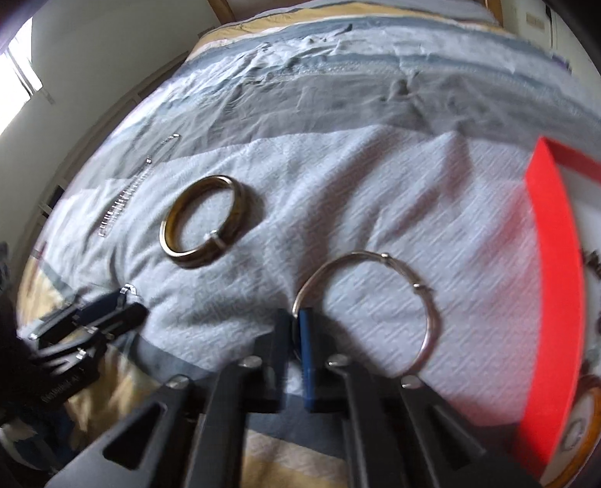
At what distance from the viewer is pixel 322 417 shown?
0.081 metres

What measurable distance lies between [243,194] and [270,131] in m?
0.082

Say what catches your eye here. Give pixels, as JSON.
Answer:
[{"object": "red tray", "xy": [548, 264]}, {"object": "thin silver bangle", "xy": [432, 322]}]

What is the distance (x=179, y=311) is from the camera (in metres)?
0.125

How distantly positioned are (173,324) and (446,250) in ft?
0.518

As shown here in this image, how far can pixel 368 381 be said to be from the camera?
0.215 feet

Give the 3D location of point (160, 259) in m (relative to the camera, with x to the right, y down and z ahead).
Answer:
(-0.104, 0.011, 0.154)

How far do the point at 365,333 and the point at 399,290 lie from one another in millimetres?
25

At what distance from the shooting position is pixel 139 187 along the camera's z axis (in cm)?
23.4

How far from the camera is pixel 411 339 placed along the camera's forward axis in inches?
3.47

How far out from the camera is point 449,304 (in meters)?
0.089

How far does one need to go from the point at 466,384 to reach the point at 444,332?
0.089 ft

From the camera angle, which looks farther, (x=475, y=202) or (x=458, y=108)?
(x=458, y=108)

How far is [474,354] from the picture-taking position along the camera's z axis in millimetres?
74

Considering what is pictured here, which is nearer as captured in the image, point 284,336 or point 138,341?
point 284,336

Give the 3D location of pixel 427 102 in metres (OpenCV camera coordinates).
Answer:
(0.119, -0.134, 0.169)

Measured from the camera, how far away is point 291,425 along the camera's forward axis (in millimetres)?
81

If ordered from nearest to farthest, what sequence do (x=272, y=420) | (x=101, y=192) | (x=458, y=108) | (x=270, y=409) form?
(x=270, y=409) < (x=272, y=420) < (x=458, y=108) < (x=101, y=192)
